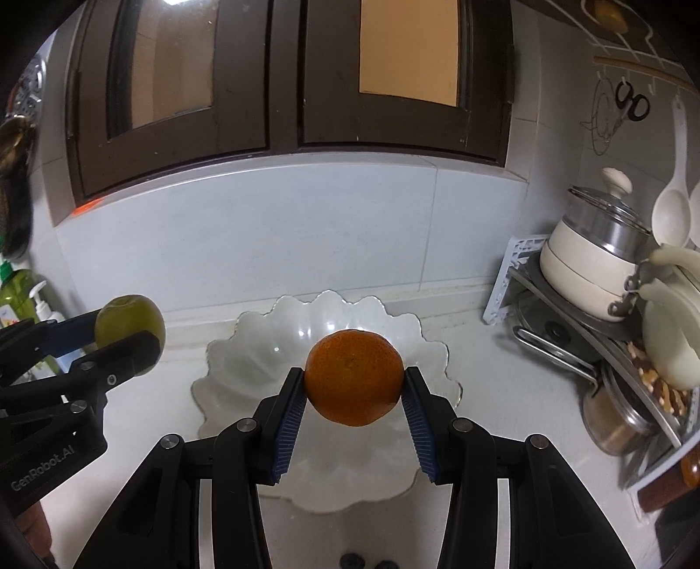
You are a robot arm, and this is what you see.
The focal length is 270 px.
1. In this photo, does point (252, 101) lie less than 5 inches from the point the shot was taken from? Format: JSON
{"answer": false}
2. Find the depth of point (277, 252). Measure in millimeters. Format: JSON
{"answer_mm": 341}
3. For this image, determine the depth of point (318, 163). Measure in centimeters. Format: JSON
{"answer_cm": 28.8}
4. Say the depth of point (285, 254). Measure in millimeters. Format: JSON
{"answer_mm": 346}
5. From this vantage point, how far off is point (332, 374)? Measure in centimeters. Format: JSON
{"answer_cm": 10.5}
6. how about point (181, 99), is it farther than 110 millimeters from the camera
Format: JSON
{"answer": true}
